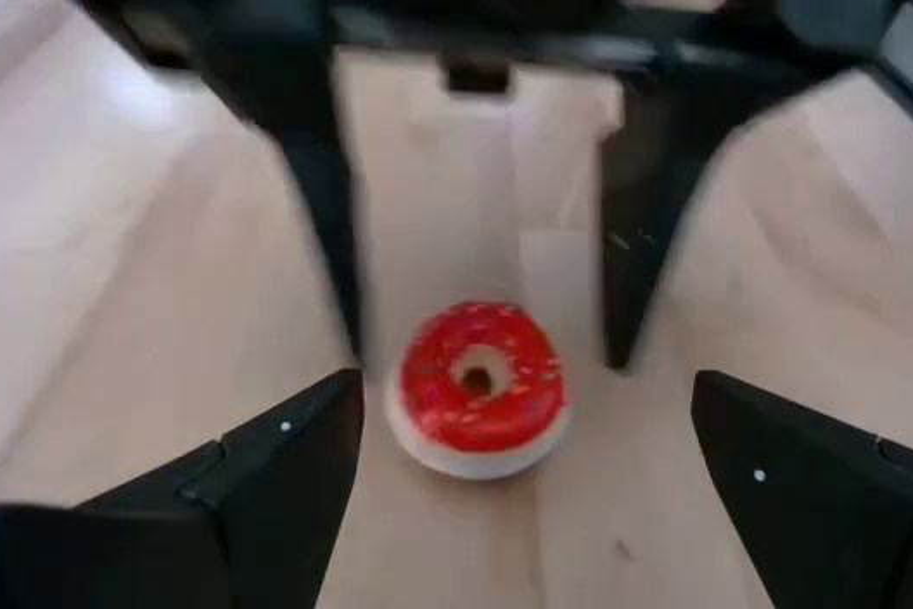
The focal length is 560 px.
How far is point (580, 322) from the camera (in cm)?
17.4
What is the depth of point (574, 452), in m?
0.145
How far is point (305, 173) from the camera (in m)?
0.124
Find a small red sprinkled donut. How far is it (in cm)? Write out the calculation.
Position in the image: (474, 395)
Endpoints: (436, 316), (514, 473)
Size in pixels = sqrt((514 - 436)**2 + (473 - 316)**2) = 175 px
Actual size ~ 4.0 cm
Distance = focal length * actual size / size in pixels = 560 * 4.0 / 175 = 12.8 cm
